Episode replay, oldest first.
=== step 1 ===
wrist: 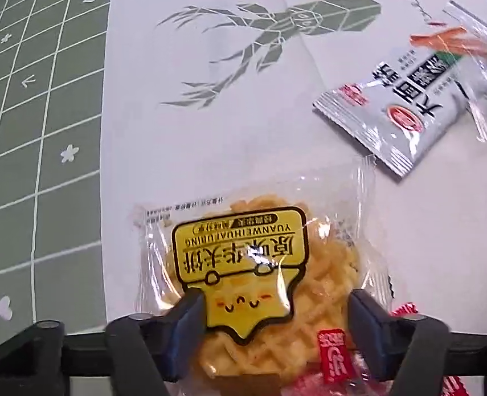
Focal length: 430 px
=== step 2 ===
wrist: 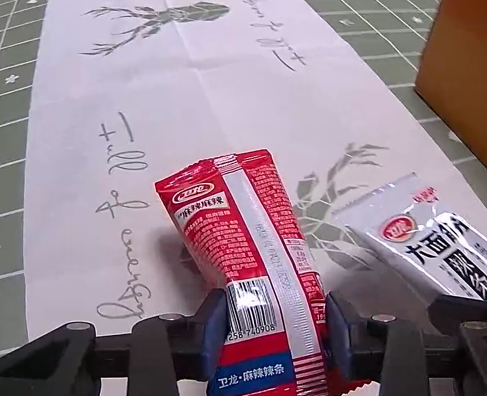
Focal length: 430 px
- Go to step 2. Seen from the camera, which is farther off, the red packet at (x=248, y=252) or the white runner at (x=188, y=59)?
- The white runner
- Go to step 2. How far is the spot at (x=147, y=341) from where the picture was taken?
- Roughly 9.2 cm
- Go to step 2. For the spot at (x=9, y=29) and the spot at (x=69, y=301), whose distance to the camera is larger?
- The spot at (x=9, y=29)
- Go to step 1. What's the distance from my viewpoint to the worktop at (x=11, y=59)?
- Roughly 33.6 cm
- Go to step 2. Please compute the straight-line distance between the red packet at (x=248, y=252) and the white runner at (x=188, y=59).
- Roughly 24.7 cm
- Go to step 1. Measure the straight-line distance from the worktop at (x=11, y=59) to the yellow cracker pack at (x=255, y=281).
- Roughly 32.6 cm
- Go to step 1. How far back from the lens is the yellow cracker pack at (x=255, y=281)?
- Roughly 15.4 cm
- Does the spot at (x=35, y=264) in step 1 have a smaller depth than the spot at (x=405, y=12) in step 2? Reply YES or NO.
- YES
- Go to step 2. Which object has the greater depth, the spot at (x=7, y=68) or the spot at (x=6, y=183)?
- The spot at (x=7, y=68)
